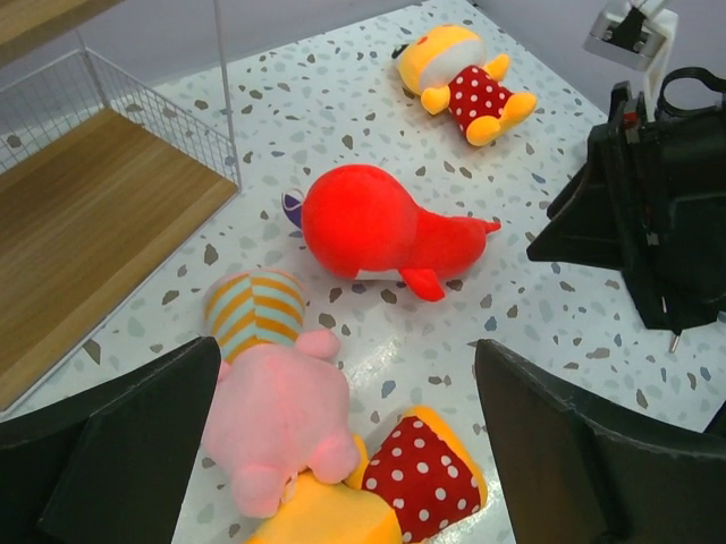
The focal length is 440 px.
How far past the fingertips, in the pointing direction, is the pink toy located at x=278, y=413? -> 5.3 cm ahead.
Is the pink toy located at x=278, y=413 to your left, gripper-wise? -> yes
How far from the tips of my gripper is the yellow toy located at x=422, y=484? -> Roughly 21.3 cm.
